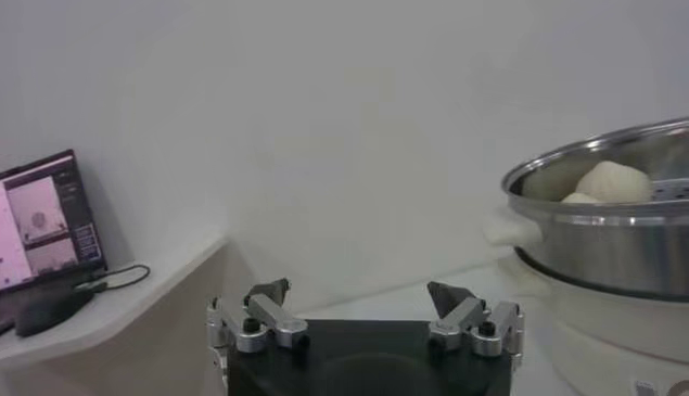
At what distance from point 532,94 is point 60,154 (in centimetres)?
91.5

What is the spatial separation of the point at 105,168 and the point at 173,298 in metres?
0.309

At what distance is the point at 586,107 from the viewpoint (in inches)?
23.98

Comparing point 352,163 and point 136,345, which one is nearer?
point 352,163

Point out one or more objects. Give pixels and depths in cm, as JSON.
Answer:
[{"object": "monitor", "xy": [45, 221], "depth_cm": 72.3}, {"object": "bun", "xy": [611, 180], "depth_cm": 39.9}]

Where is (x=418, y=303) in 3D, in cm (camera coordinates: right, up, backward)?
(13.2, -18.8, -63.8)

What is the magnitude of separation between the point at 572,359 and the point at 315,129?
1.721ft

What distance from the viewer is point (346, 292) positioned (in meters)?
0.731

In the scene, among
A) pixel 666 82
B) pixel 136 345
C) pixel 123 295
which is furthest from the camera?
pixel 136 345

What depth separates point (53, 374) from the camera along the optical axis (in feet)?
2.784

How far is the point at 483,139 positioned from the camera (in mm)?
652

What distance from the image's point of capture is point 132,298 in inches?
18.90

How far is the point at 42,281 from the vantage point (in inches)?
28.59

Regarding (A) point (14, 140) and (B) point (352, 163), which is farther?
(A) point (14, 140)

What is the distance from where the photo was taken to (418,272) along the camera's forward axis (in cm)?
70.8

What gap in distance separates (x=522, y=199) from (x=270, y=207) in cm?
49.9

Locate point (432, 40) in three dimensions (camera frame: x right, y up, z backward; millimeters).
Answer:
(156, 279, -631)

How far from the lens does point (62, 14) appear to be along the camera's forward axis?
69.3 centimetres
